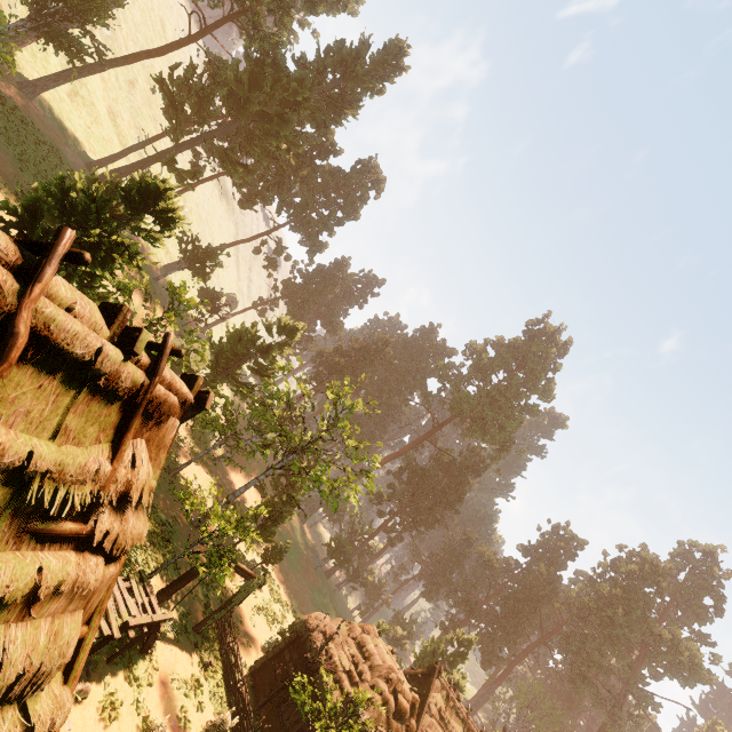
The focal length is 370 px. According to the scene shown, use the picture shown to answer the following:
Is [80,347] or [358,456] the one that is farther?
[358,456]

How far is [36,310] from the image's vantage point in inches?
129

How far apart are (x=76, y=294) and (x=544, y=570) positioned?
227ft

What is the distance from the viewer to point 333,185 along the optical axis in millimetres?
46094

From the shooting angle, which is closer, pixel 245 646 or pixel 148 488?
pixel 148 488

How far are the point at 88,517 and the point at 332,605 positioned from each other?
47.5 metres

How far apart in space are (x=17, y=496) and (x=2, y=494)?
0.17 metres

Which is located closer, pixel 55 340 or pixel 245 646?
pixel 55 340

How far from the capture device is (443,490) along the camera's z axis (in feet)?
188

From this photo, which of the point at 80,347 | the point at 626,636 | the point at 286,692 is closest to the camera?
the point at 80,347

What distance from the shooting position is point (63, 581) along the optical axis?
4070 millimetres

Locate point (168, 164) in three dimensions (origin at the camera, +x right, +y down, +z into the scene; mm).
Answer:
(-16627, -17012, 30844)

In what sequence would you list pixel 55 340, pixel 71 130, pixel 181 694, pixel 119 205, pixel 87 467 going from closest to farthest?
pixel 55 340
pixel 87 467
pixel 181 694
pixel 119 205
pixel 71 130

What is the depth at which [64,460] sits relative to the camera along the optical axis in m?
3.88

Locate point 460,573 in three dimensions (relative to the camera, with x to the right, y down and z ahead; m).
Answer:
(15.87, 34.92, 61.56)

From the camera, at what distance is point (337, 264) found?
55.9m

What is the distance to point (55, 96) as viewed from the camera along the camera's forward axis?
3275 cm

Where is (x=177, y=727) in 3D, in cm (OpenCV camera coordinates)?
(-659, 1268, 1282)

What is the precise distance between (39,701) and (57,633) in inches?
29.8

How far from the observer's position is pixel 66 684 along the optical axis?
4.56m

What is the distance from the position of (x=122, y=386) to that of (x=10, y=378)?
3.88 feet

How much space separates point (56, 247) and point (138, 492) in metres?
3.33

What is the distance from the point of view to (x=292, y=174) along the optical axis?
139 feet
